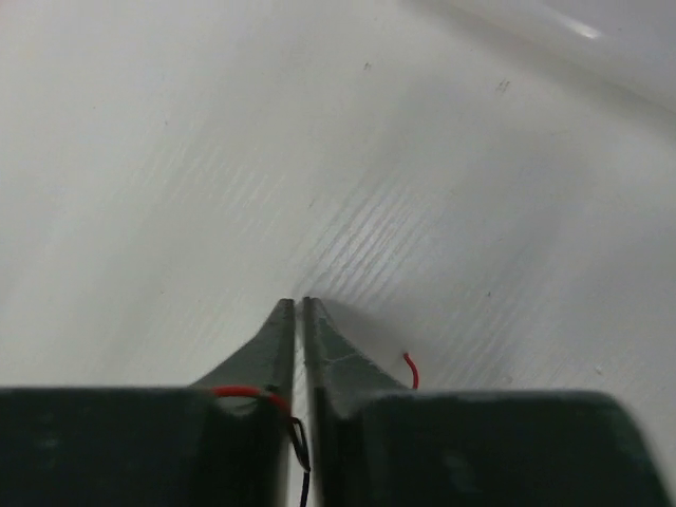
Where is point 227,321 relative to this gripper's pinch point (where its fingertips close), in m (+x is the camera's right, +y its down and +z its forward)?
(-0.027, 0.007, 0.014)

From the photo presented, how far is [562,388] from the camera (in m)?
0.132

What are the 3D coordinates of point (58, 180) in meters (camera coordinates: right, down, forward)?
(-0.123, -0.032, 0.191)

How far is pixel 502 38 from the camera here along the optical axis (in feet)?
0.467

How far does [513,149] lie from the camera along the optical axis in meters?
0.139

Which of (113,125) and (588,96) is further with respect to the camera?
(113,125)

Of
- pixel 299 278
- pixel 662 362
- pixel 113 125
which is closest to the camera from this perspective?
pixel 662 362

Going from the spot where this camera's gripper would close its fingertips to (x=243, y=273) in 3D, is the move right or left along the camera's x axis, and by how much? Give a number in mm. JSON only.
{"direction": "left", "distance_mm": 21}

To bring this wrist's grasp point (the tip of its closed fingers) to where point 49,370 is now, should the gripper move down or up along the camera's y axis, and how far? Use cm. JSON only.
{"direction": "down", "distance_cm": 3.3}

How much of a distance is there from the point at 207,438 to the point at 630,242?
0.133 m

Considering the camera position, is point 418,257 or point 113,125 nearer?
point 418,257

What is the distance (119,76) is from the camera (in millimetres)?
185

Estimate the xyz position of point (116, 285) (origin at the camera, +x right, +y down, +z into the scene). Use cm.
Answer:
(-9.0, 1.3, 17.8)

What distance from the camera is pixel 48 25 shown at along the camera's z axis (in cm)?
19.9

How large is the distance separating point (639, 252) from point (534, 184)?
3.2 centimetres

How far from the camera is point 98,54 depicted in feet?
0.620

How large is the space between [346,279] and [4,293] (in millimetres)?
162

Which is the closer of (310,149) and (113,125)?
(310,149)

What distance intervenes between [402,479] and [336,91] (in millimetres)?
144

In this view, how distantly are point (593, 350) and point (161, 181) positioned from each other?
0.157 m

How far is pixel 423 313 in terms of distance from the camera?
0.144 metres

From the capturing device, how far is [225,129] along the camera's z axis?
0.168 meters

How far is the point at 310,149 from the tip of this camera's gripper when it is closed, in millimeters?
54

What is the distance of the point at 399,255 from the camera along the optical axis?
0.483ft

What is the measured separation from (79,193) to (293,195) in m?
0.099

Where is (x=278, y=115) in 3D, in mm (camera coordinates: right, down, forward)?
(-22, -49, 162)

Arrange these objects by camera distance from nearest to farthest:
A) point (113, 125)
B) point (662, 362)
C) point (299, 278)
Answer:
point (662, 362)
point (299, 278)
point (113, 125)
